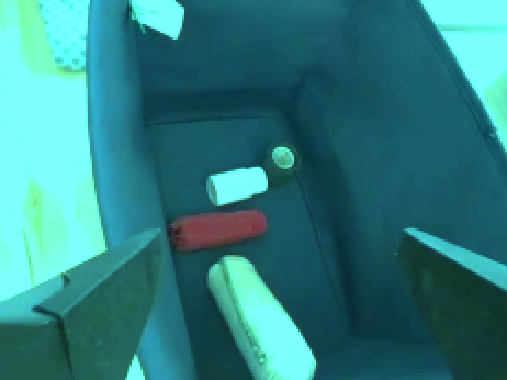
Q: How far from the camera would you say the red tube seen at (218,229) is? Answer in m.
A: 0.416 meters or so.
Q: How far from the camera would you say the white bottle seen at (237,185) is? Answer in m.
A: 0.442 meters or so.
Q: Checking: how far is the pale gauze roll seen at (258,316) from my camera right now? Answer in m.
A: Somewhere near 0.325 meters.
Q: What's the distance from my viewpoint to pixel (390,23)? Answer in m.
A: Depth: 0.349 meters.
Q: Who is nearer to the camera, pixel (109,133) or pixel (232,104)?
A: Pixel (109,133) is closer to the camera.
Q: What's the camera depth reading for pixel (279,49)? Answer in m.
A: Roughly 0.404 meters from the viewpoint.
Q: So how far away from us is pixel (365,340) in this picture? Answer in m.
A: Maybe 0.414 meters.
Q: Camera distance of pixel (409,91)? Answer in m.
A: Roughly 0.348 meters from the viewpoint.
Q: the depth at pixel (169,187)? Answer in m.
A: Close to 0.440 meters.
